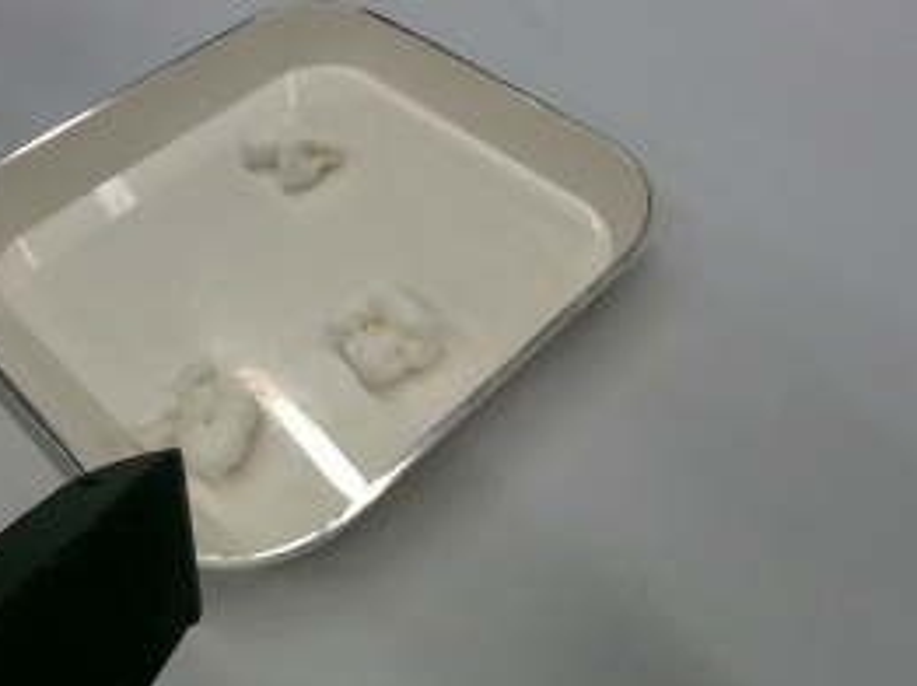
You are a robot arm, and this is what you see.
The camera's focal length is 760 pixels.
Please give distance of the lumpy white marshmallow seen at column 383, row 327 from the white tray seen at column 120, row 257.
0.083 m

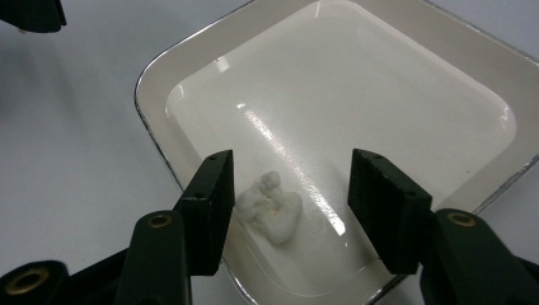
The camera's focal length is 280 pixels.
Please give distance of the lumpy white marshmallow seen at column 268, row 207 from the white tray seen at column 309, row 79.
0.076 m

